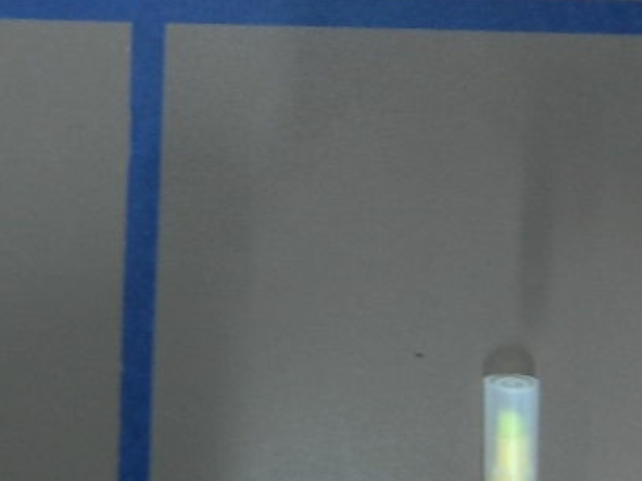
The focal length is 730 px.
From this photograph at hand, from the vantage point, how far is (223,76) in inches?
8.45

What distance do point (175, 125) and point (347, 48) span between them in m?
0.056

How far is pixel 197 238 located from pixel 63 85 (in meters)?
0.061

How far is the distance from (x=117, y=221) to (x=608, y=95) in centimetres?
15.1

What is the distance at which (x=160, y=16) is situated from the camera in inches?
8.38

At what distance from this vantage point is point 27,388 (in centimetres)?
22.9

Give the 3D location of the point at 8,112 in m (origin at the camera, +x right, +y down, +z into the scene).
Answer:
(-0.095, -0.039, 0.218)

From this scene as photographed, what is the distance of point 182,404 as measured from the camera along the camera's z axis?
0.228m

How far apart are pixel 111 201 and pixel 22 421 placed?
0.076m

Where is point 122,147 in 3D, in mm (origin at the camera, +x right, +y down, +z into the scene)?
(-60, -28, 218)

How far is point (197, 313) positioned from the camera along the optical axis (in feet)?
0.735

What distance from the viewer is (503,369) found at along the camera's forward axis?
22.3cm

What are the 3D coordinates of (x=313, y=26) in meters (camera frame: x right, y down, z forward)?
(-0.002, -0.063, 0.212)

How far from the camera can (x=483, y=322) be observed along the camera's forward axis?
8.73 inches

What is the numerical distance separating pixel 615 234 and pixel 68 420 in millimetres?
177

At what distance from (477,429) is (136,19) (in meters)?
0.161

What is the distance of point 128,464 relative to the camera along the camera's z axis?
231 mm

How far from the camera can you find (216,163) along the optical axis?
0.218 m
